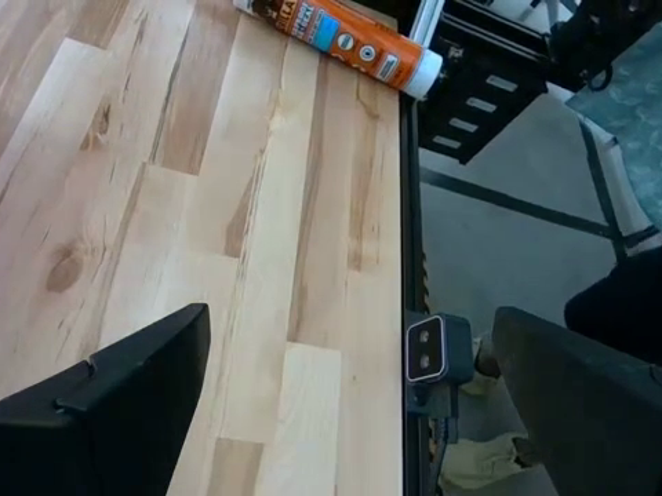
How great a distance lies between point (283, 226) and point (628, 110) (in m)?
2.458

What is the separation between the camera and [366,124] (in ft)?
1.533

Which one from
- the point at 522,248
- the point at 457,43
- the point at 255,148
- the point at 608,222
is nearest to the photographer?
the point at 255,148

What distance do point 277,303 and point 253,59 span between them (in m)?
0.260

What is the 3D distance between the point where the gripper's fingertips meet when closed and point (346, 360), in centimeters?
24.1

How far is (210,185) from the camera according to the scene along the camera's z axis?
36.6 centimetres

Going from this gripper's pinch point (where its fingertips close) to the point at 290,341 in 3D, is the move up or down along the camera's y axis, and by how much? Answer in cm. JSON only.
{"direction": "down", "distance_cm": 4.9}

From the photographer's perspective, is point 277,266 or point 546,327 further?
point 277,266

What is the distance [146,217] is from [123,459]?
0.292 m

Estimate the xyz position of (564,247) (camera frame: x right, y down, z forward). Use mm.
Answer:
(963, -3, 1852)

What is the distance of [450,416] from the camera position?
1.033 feet

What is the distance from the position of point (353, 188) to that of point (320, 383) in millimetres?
185

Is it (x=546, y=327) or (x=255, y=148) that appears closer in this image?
(x=546, y=327)

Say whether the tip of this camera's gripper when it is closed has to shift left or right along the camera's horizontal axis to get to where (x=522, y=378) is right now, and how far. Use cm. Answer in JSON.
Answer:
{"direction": "right", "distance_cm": 3.3}

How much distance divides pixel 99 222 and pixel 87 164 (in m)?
0.051

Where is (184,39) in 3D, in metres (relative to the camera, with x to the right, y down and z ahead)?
(-0.142, -0.202, 0.429)

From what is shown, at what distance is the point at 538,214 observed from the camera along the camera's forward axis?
188.6 cm

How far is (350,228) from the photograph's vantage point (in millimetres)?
399

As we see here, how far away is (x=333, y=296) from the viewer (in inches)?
14.26

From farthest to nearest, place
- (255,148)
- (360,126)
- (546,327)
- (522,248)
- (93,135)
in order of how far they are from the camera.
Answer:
(522,248)
(360,126)
(255,148)
(93,135)
(546,327)

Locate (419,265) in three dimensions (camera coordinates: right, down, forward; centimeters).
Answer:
(8.0, 1.6, 40.4)

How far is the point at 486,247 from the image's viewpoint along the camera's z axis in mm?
1684

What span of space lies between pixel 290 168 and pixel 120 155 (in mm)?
141

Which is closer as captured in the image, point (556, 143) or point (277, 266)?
point (277, 266)

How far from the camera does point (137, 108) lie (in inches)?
14.71

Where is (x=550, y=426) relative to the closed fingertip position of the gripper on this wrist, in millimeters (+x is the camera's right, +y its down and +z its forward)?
(35, 15, -23)

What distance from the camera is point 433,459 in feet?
1.061
